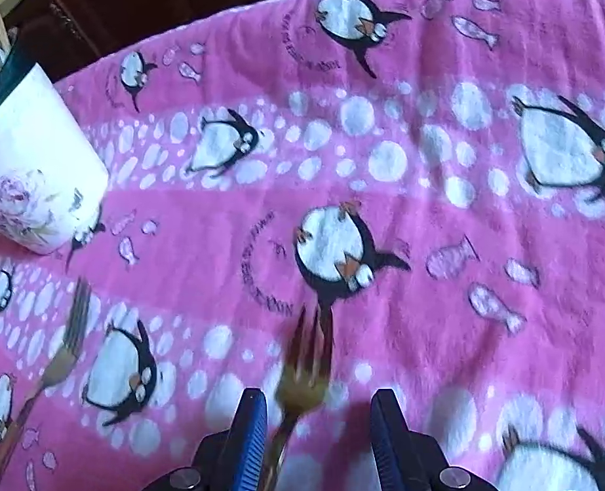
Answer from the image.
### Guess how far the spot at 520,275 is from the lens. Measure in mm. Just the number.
131

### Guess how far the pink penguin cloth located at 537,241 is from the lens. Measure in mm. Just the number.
135

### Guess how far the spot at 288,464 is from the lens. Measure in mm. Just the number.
120

